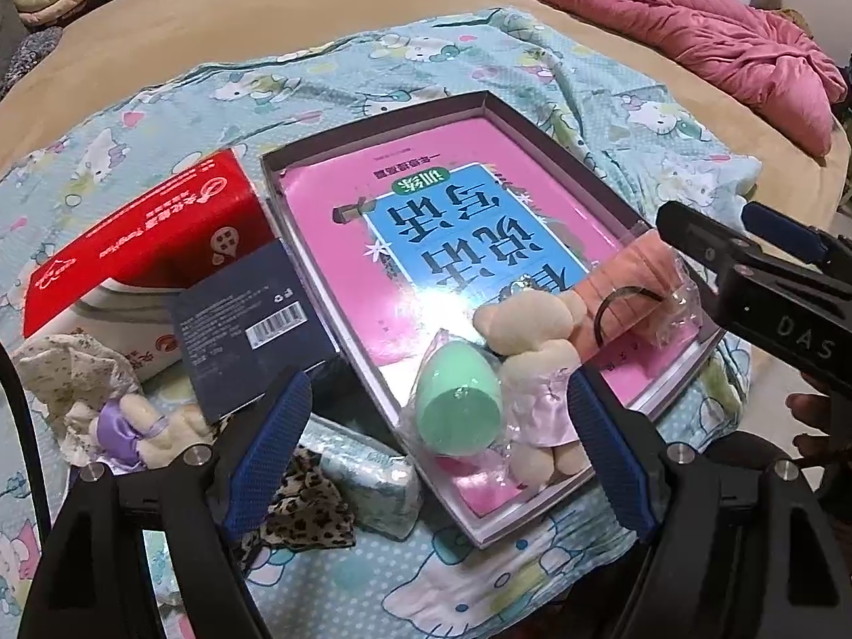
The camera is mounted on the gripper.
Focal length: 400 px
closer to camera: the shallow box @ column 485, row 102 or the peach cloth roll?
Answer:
peach cloth roll
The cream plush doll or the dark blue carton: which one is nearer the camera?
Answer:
dark blue carton
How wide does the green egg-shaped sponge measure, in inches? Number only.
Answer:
1.5
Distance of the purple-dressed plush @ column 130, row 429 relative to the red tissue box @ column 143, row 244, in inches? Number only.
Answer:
3.9
